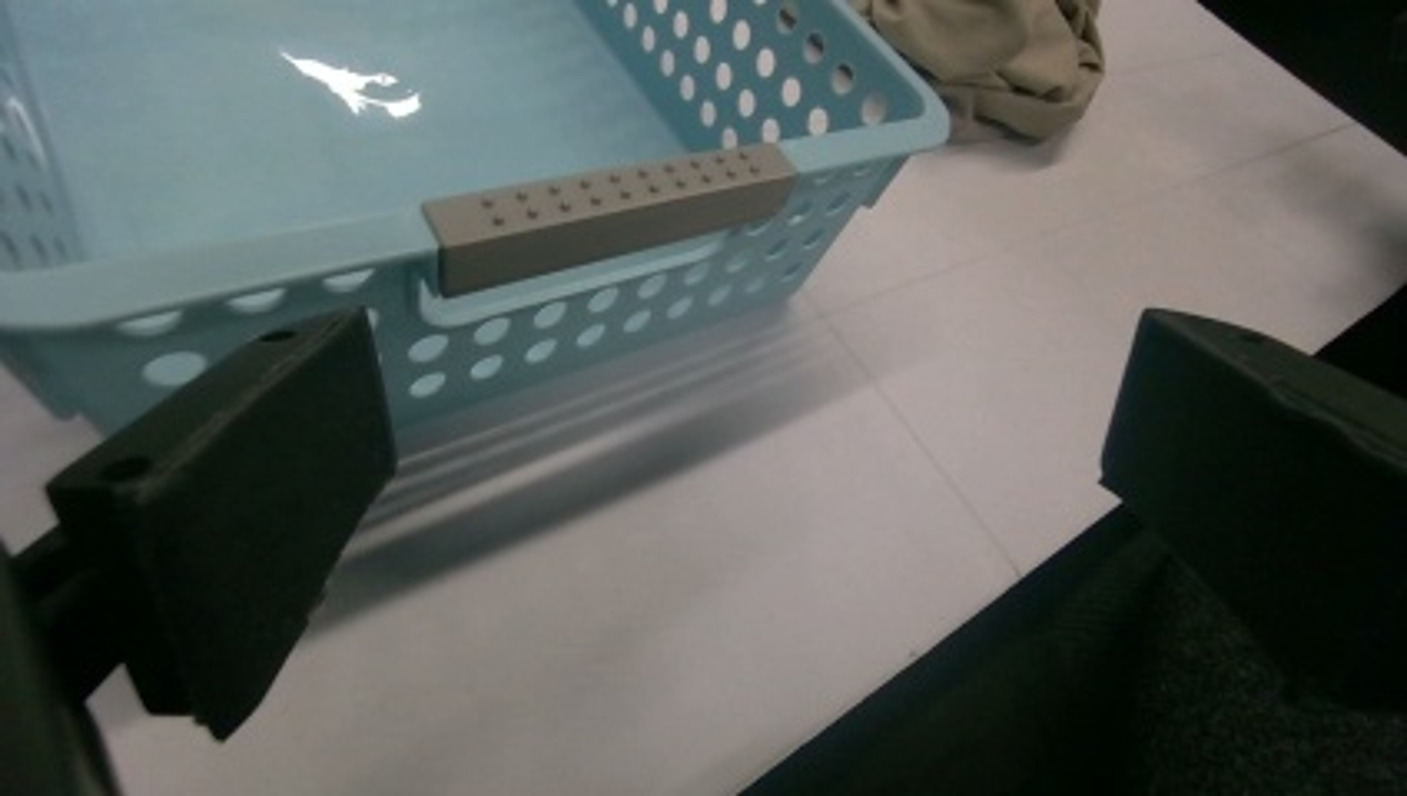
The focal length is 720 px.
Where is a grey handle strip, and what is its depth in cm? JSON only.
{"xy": [605, 213], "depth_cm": 13.2}
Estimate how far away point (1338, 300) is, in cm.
38.3
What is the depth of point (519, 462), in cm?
19.1
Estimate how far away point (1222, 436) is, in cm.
7.4
